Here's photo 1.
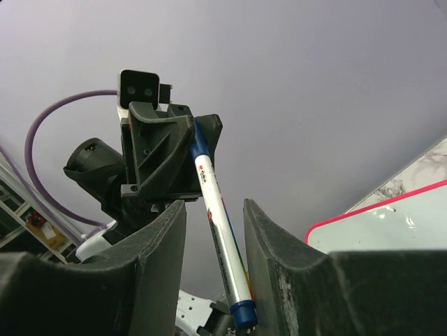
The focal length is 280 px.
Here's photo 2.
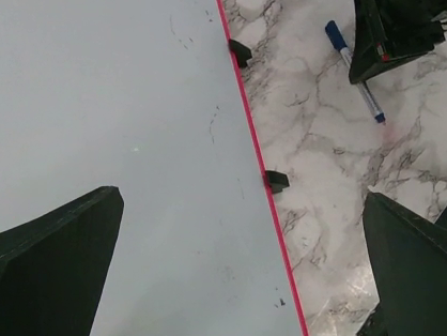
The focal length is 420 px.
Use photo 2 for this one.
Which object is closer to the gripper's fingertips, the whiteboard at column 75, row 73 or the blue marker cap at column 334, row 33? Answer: the whiteboard
